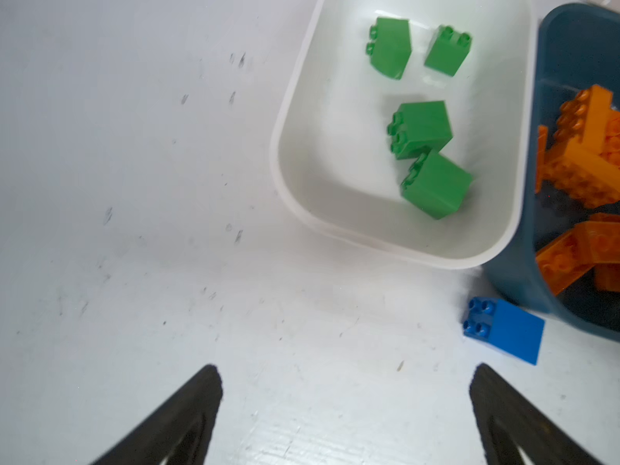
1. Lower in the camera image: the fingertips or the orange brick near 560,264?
the fingertips
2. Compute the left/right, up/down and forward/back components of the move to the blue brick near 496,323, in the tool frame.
right: 0.111 metres, down: 0.054 metres and forward: 0.075 metres
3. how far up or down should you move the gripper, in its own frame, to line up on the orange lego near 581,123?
up: 0.061 metres
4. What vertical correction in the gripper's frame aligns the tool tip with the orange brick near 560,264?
down: 0.039 metres
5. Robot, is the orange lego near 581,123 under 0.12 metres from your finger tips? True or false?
false
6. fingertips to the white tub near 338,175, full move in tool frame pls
left: 0.002 metres, up: 0.024 metres and forward: 0.159 metres
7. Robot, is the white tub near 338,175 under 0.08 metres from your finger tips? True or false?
false
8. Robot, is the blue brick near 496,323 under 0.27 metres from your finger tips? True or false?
true
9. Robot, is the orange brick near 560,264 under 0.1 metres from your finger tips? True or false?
false
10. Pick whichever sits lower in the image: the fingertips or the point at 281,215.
the fingertips
